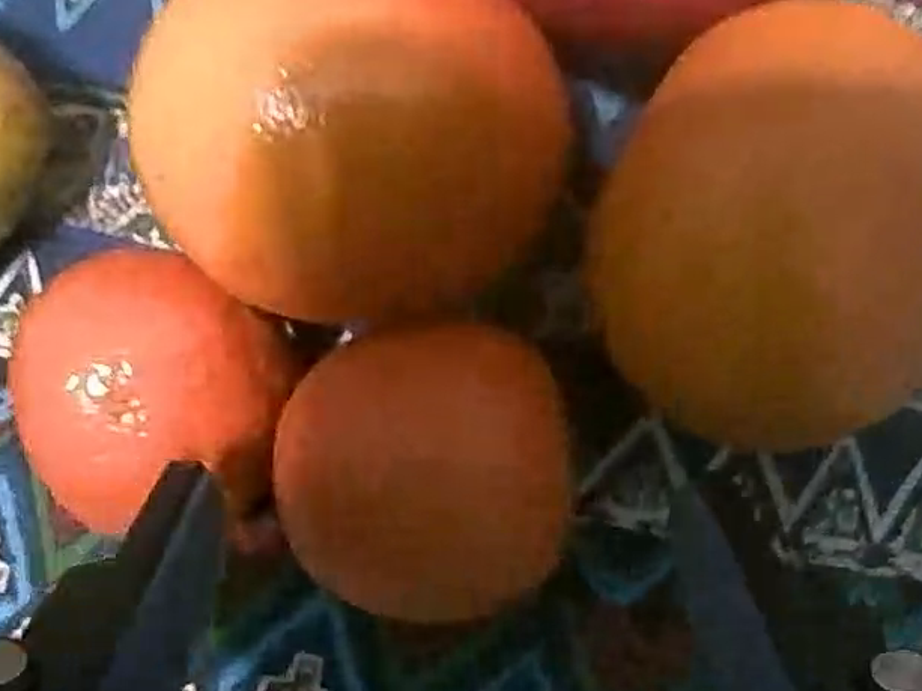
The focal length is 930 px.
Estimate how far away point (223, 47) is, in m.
0.120
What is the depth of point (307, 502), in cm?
12.3
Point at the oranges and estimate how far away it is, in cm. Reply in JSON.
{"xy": [351, 122], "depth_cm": 11.6}
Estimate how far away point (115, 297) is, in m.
0.133
